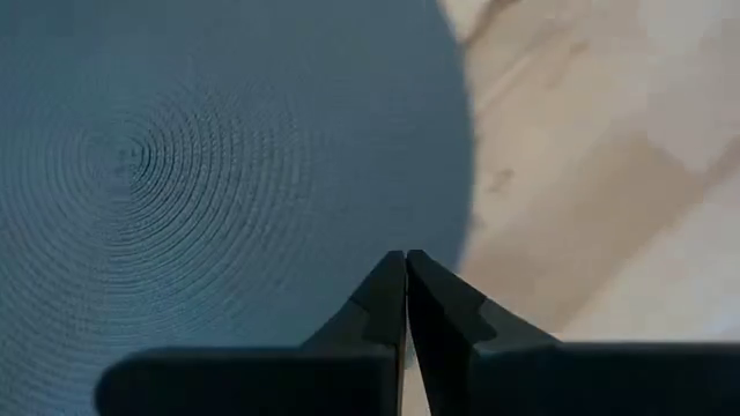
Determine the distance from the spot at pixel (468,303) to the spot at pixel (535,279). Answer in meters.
0.113 m
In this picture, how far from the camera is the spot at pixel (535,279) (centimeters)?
16.9 cm
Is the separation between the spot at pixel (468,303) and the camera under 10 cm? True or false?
true
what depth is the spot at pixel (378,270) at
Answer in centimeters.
8.9 cm
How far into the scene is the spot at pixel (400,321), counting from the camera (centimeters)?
6.8 cm
